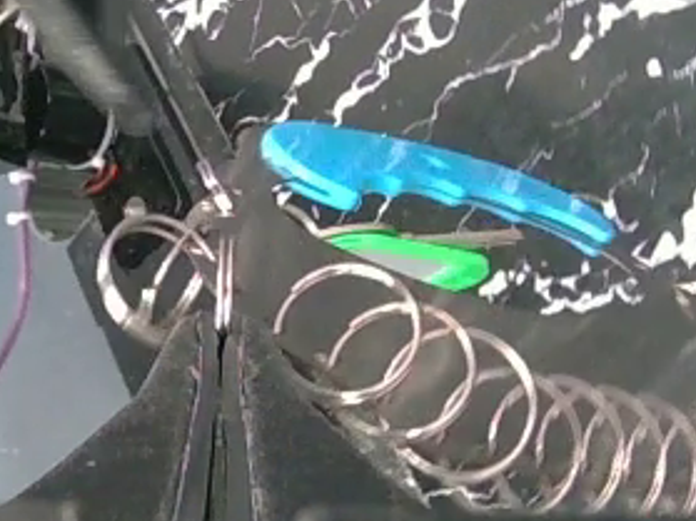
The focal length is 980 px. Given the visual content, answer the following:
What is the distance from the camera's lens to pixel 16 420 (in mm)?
677

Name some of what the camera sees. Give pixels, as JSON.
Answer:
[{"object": "silvery wire coil", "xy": [555, 425]}, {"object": "blue key", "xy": [417, 170]}, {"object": "keyring", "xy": [155, 272]}, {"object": "green key", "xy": [410, 262]}]

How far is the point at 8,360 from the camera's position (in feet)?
2.25

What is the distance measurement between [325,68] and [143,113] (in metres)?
0.33

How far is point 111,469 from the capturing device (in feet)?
0.28

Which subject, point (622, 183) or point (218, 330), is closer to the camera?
point (218, 330)

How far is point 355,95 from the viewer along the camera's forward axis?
49.2cm

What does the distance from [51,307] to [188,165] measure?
6.23 inches

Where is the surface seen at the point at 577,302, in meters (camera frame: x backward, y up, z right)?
(-0.414, -0.017, 0.092)

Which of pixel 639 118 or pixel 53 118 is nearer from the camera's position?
pixel 639 118

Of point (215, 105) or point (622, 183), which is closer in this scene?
point (622, 183)

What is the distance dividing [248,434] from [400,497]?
0.02 m

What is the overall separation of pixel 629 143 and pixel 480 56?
0.271 feet

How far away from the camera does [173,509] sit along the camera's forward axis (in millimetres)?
76

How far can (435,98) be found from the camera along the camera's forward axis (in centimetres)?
46.2

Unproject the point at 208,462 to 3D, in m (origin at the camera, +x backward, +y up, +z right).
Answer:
(-0.091, -0.019, -0.013)

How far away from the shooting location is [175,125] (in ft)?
1.92

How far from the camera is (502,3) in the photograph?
441 mm
